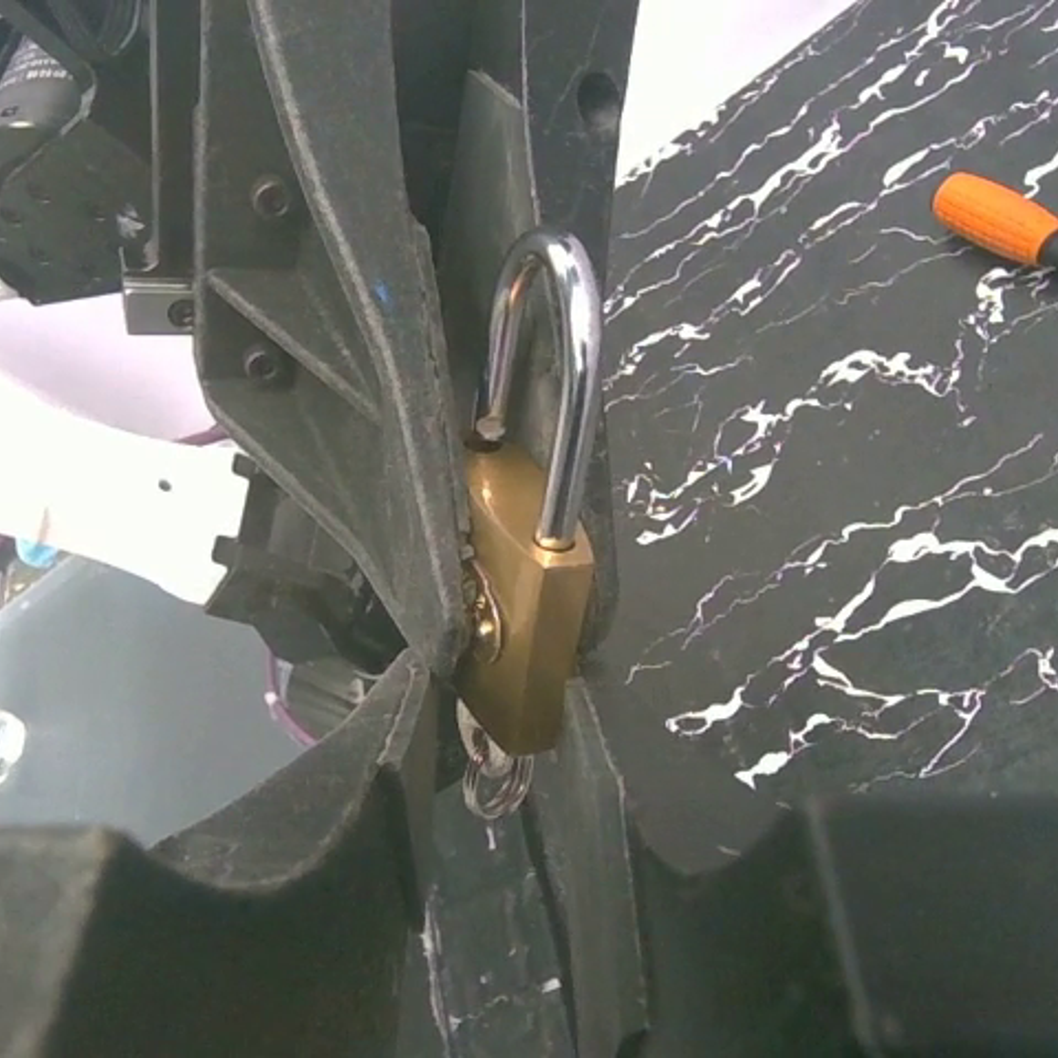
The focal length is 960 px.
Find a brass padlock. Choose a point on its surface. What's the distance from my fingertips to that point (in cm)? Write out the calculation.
Where the fingertips would meet: at (500, 661), depth ≈ 14.9 cm
Brass padlock: at (534, 560), depth ≈ 11.4 cm
Ahead = object depth − fingertip depth = 11.4 − 14.9 = -3.5 cm
Right of the fingertips ≈ 0.4 cm
Down from the fingertips ≈ -1.6 cm
Distance = √(ahead² + right² + down²) = √((-3.5)² + 0.4² + (-1.6)²) = 3.9 cm
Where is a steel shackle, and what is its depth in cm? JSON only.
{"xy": [547, 252], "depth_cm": 11.7}
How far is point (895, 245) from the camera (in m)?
0.487
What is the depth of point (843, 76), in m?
0.563
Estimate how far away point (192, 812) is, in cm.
61.2
